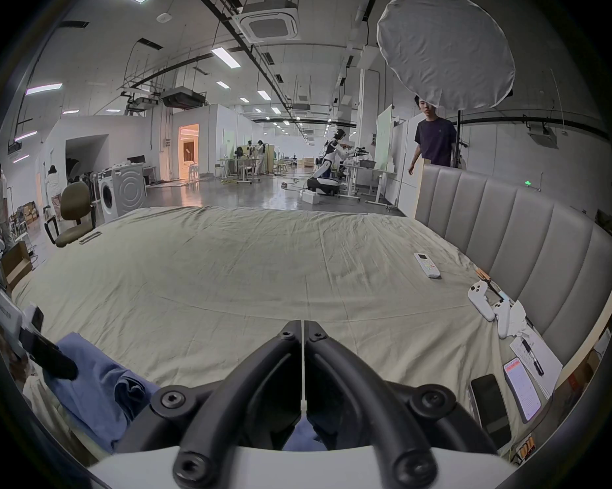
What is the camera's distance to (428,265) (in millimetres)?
516

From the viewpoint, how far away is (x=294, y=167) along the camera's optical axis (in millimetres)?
6503

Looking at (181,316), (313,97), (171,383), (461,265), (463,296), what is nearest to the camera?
(171,383)

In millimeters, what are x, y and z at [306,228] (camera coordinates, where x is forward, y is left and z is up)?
(771, -1, 66)

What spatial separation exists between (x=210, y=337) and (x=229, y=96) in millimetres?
8599

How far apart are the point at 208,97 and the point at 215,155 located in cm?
256.9

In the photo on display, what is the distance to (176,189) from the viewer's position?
456.1cm

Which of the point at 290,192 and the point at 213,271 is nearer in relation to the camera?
the point at 213,271

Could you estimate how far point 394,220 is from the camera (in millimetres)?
976

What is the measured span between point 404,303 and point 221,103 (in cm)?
866.2

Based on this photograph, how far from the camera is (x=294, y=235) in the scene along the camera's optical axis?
697mm

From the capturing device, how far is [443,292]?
0.415 meters

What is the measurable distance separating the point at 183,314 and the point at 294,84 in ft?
27.421

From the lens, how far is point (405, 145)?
2796mm

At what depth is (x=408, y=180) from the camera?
2.736 m

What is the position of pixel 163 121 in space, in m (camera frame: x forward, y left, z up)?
(4.695, 5.439, 4.689)

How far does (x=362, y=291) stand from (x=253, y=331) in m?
0.263

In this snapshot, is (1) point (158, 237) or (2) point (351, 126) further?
(2) point (351, 126)

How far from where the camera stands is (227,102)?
18.766 ft

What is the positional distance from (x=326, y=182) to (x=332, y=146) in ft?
2.588

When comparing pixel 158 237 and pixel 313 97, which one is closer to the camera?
pixel 158 237

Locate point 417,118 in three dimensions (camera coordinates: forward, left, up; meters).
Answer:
(2.219, -1.800, 2.018)

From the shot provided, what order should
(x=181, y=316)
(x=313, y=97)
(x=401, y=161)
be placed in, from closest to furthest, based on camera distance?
1. (x=181, y=316)
2. (x=401, y=161)
3. (x=313, y=97)
